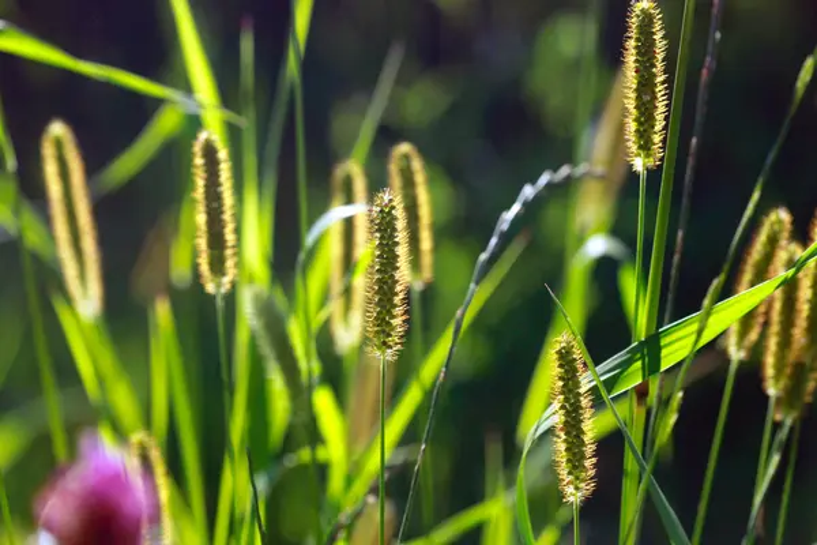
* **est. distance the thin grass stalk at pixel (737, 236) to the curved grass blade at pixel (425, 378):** 0.166 metres
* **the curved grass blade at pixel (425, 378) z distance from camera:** 0.558 metres
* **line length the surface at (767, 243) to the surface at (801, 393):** 0.049 metres
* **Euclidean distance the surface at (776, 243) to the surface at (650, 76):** 0.087 metres
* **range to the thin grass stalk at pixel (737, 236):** 0.424 metres
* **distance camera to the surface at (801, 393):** 0.483 metres
